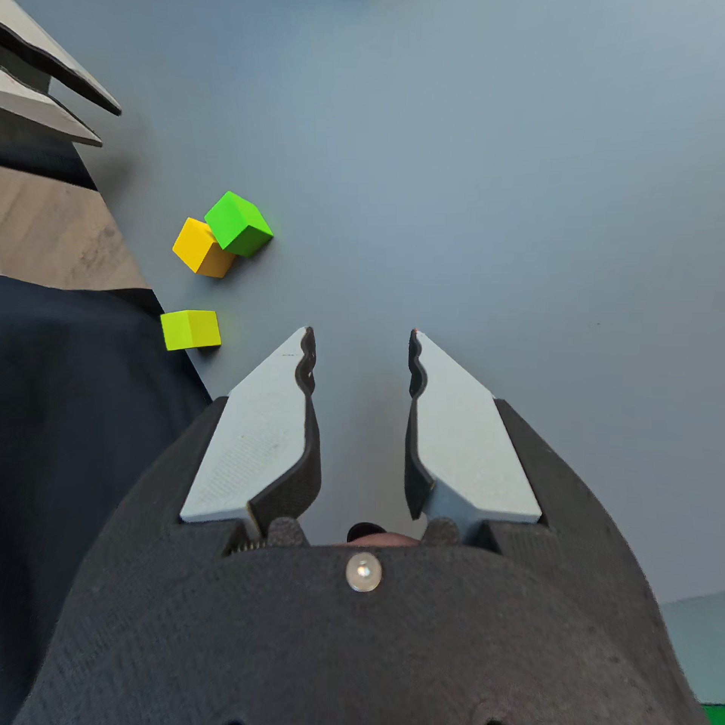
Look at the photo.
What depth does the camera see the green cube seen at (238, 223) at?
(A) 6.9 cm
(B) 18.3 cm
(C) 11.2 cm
(B) 18.3 cm
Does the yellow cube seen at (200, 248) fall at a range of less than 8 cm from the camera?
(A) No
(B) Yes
(A) No
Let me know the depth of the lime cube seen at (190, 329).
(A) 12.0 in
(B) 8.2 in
(B) 8.2 in
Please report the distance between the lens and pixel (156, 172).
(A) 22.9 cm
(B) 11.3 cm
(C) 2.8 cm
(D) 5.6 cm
(A) 22.9 cm
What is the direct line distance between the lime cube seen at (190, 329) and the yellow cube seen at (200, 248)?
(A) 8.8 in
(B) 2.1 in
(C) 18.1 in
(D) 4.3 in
(B) 2.1 in
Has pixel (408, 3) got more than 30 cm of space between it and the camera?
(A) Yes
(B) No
(B) No
